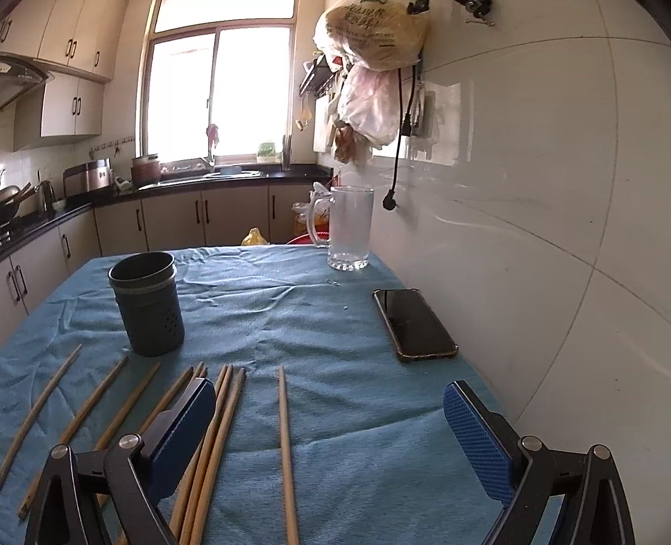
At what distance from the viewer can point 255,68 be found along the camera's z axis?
1.646 metres

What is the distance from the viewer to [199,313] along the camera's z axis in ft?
1.194

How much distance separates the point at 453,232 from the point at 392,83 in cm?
44.6

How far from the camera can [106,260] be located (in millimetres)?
517

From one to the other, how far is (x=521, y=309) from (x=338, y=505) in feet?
1.155

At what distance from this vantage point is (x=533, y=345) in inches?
12.64

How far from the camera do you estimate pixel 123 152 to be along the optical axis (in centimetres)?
154.5

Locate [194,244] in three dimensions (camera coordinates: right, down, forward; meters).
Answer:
(-0.786, -0.173, 1.461)

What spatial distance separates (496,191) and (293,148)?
1689 mm

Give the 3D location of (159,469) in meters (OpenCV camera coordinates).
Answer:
(-0.050, 0.054, 0.055)

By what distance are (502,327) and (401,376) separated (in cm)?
22.2

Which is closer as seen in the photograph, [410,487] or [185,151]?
[410,487]

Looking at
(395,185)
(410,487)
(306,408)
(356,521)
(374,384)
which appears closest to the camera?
(356,521)

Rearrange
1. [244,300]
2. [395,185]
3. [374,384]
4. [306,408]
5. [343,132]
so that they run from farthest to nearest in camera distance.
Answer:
[343,132], [395,185], [244,300], [374,384], [306,408]

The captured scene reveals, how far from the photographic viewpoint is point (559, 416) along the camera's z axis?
25.3 centimetres

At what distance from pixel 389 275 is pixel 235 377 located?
0.344 m

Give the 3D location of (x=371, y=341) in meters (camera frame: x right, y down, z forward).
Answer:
(0.044, 0.083, 0.337)

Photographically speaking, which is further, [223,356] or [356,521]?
[223,356]

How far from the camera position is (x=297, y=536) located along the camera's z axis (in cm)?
12.1

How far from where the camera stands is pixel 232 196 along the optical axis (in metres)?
1.412

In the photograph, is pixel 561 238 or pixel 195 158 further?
pixel 195 158

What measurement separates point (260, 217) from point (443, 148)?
1153mm

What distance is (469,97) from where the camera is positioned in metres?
0.412
